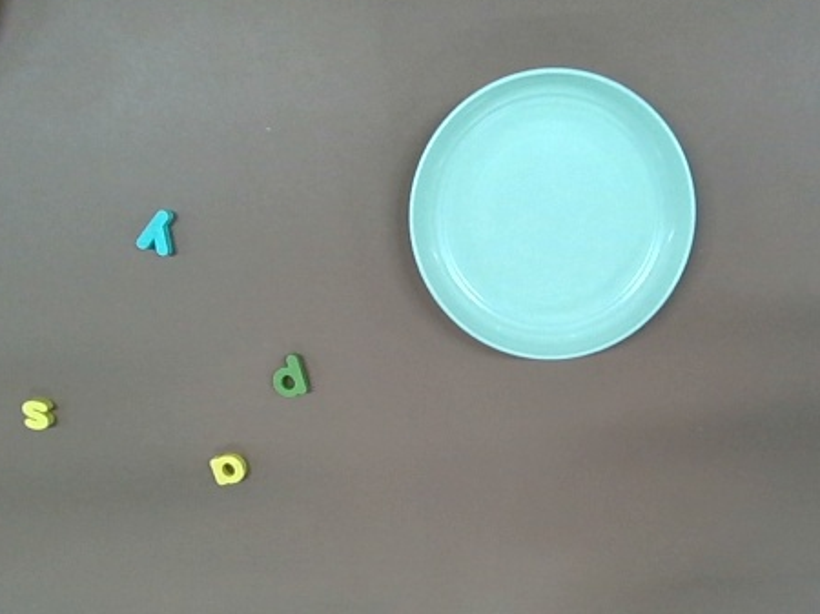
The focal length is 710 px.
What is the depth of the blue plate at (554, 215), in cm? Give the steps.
True size ≈ 19.8 cm
Edges: (553, 70), (553, 358)
Size in pixels = 358 − 70 = 288 px
Distance from the camera = focal length × true size / size in pixels = 710 × 19.8 / 288 = 48.8 cm
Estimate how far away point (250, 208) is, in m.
0.514
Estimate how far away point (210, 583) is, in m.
0.613
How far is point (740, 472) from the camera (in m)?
0.578
